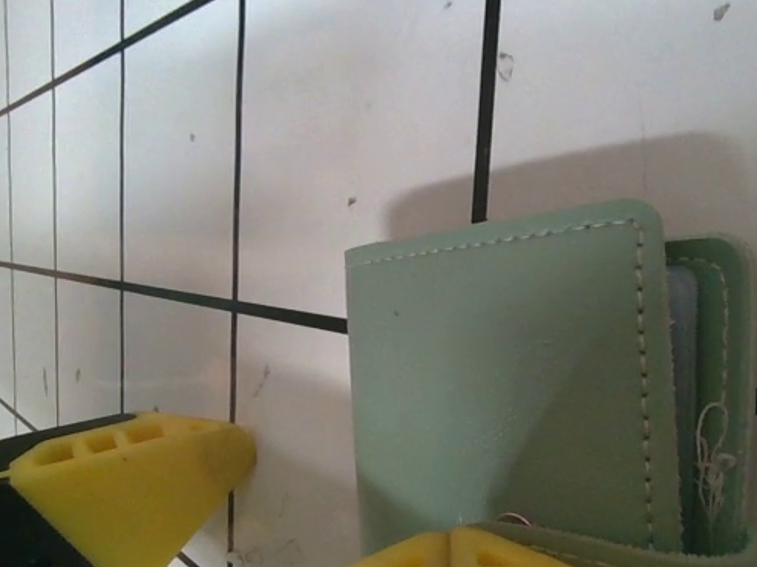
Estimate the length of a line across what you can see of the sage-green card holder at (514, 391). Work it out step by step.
True size ≈ 7.1 cm
Opposite edges: (357, 468), (748, 448)
Apparent size = √((748 − 357)² + (468 − 448)²) = 392 px
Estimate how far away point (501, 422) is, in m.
0.096
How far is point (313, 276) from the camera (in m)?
0.164
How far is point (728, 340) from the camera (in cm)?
8.7
